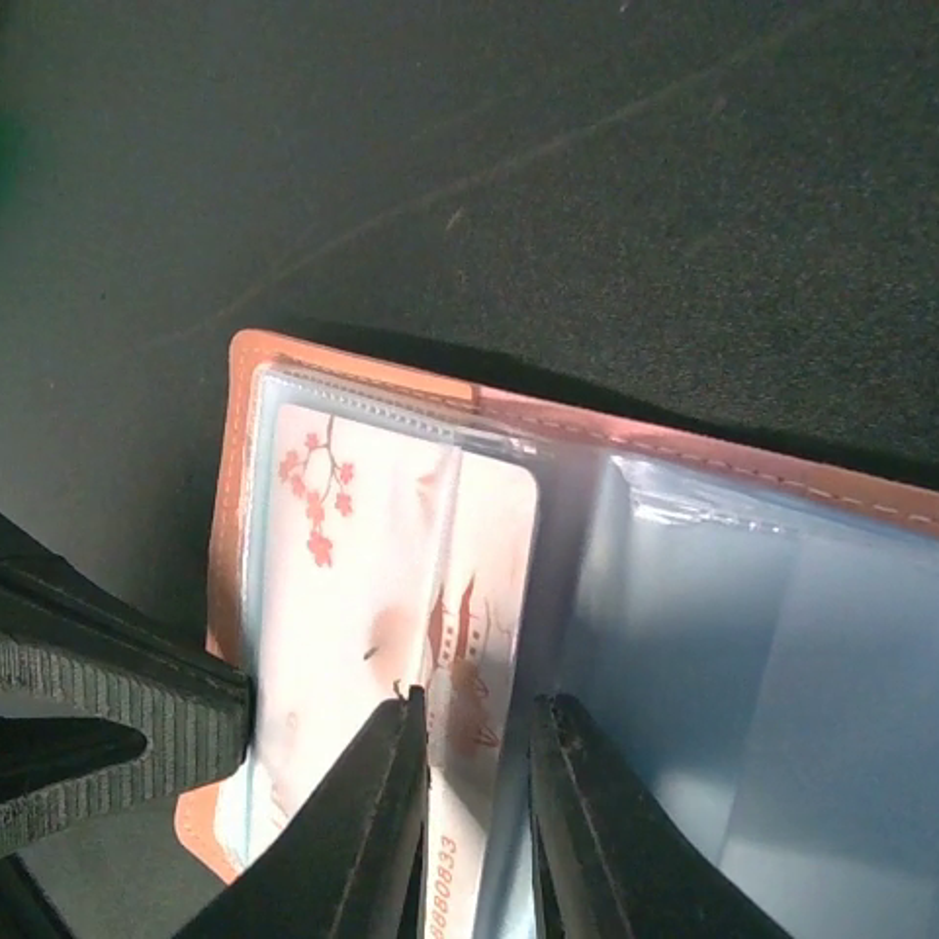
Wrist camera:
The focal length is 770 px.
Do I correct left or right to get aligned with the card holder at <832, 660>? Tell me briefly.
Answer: My answer: right.
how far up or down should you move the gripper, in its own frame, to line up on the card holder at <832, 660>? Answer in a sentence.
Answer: Shift 2.1 cm up to line up.
